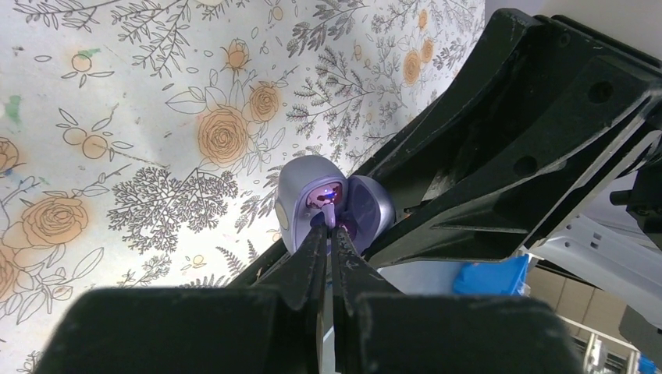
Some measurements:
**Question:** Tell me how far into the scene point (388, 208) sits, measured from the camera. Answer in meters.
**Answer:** 0.145

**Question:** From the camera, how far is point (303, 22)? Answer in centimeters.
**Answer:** 26.2

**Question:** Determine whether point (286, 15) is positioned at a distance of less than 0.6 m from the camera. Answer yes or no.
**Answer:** yes

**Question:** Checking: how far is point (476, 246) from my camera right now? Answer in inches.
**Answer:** 6.7

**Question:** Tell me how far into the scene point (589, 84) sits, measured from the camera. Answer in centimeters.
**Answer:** 11.7

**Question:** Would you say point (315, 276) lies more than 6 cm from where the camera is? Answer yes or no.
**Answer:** yes

